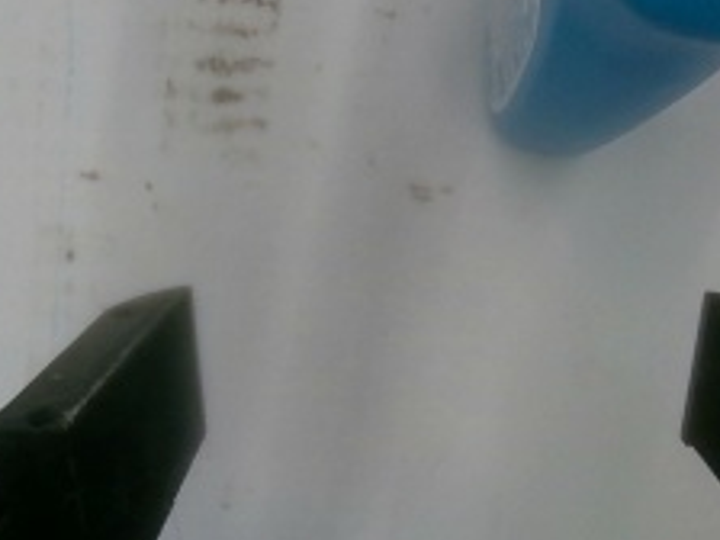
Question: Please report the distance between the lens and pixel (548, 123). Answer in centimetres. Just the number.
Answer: 20.0

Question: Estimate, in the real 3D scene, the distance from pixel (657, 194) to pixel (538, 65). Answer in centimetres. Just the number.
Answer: 12.0

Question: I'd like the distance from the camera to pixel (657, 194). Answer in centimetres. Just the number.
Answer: 25.6

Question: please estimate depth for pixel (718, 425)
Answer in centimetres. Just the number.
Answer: 9.4

